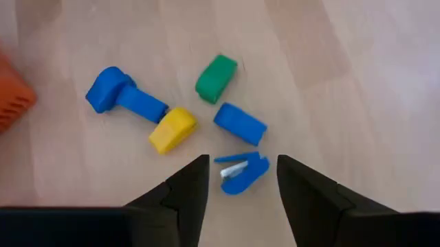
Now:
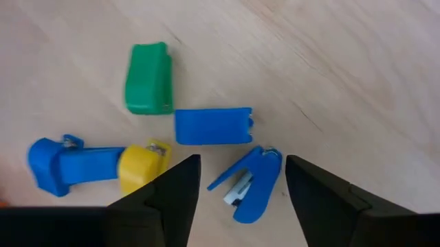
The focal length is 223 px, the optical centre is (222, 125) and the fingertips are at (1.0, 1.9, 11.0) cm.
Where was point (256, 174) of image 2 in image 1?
[250, 166]
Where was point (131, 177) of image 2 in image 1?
[170, 126]
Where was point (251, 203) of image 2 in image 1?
[239, 181]
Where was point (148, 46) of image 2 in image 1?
[227, 59]
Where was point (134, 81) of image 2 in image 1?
[209, 74]
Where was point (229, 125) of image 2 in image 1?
[251, 128]
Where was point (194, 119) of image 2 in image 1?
[233, 114]
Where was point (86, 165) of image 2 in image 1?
[140, 101]
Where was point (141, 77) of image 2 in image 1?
[215, 74]
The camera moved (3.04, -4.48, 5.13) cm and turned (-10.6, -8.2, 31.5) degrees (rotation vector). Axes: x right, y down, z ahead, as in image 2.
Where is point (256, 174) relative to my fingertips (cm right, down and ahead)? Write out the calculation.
Match in image 1: (250, 166)
Lens distortion: small
Corrected for the turn = (250, 166) rotated by (10.6, 8.2, -31.5) degrees = (288, 97)
Shift in y = 97 − 174 = -77 px
Pixels from centre = 97 − 125 = -28 px
Depth = (focal length × move down − pixels from centre × move ahead) / shift = (223 × (-4.48) − (-28) × 5.13) / (-77) = (-999.04 − (-143.64)) / (-77) = -855.4 / (-77) = 11.1 cm
Right of the camera = (x − centre x) × depth / focal length = (256 − 222) × 11.1 / 223 = 1.7 cm
Down from the camera = (y − centre y) × depth / focal length = (174 − 125) × 11.1 / 223 = 2.4 cm
From the fingertips = (right, down, depth) − fingertips = (1.7, 2.4, 11.1) − (1.0, 1.9, 11.0) = (0.7, 0.5, 0.1) cm
Would closing now pinch that exact spot? yes
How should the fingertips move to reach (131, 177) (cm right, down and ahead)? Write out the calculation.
Match in image 1: (170, 126)
Lens distortion: small
Corrected for the turn = (170, 126) rotated by (10.6, 8.2, -31.5) degrees = (198, 105)
Shift in y = 105 − 177 = -72 px
Pixels from centre = 105 − 125 = -20 px
Depth = (focal length × move down − pixels from centre × move ahead) / shift = (223 × (-4.48) − (-20) × 5.13) / (-72) = (-999.04 − (-102.6)) / (-72) = -896.44 / (-72) = 12.5 cm
Right of the camera = (x − centre x) × depth / focal length = (131 − 222) × 12.5 / 223 = -5.1 cm
Down from the camera = (y − centre y) × depth / focal length = (177 − 125) × 12.5 / 223 = 2.9 cm
From the fingertips = (right, down, depth) − fingertips = (-5.1, 2.9, 12.5) − (1.0, 1.9, 11.0) = (-6.1, 1.0, 1.5) cm
Would closing now pinch that exact spot? no
